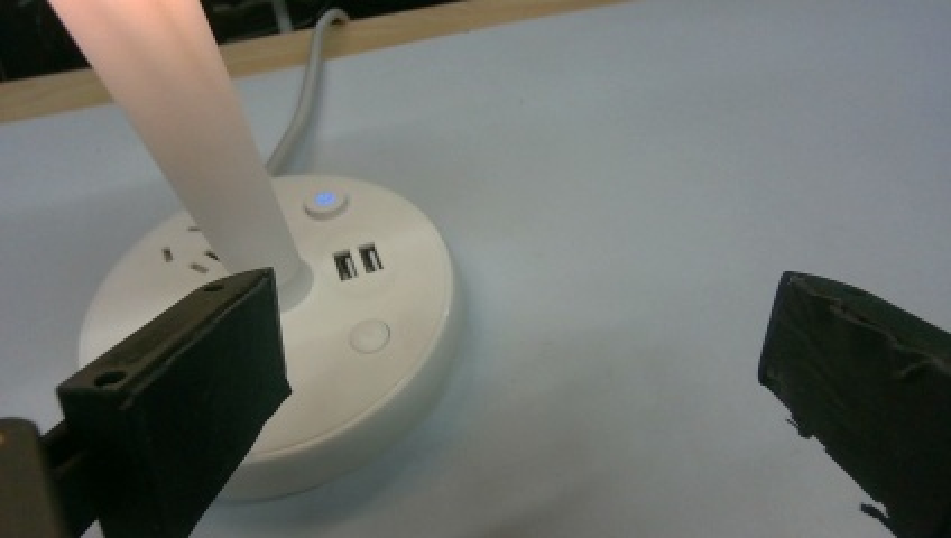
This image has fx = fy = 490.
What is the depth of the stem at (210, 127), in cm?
10.7
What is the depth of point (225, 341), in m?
0.073
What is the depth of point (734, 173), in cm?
24.3
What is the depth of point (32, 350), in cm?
17.6
